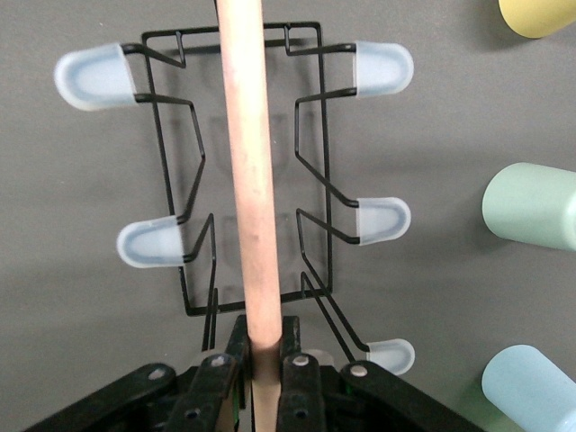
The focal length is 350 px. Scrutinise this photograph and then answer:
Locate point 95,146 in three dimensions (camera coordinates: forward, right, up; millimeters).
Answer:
(285, -160, 61)

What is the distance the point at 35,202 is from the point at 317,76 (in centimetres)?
25.9

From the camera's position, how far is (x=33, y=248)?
294 mm

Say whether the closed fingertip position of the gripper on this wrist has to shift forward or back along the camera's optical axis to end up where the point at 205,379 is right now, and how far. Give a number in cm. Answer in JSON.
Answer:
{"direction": "back", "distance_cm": 5.6}

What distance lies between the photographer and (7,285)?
0.298m

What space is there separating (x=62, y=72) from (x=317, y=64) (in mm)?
207

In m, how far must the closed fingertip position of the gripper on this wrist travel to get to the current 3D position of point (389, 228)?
0.127

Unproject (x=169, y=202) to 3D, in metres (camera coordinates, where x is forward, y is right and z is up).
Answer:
(0.297, -0.103, 0.014)

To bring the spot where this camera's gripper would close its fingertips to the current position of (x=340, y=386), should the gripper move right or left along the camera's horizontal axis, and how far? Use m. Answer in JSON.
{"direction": "right", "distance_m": 0.026}

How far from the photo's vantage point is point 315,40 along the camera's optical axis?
28.9cm

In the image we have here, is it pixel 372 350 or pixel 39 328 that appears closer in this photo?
pixel 372 350

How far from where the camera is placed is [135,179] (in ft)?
0.963

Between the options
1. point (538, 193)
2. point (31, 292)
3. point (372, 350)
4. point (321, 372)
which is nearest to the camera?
point (321, 372)

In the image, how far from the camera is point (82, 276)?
0.997ft

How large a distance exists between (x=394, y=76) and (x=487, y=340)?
32.4 centimetres

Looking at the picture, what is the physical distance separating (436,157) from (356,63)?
189 millimetres

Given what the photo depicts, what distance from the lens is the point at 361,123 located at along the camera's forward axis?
0.308 metres

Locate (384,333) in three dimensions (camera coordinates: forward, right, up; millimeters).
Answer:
(351, 95, -115)

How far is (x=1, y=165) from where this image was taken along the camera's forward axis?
0.917 ft

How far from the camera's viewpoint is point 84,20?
0.875 ft

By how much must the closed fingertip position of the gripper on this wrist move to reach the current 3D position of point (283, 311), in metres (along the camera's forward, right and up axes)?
(0.169, 0.003, -0.026)

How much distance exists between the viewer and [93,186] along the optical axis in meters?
0.291

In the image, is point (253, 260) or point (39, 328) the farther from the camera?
point (39, 328)

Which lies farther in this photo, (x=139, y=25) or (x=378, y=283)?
(x=378, y=283)

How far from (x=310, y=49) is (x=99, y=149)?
0.190 metres

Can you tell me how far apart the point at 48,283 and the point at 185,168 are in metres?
0.157

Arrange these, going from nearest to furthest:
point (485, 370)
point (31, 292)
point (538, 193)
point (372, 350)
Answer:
point (372, 350)
point (538, 193)
point (31, 292)
point (485, 370)
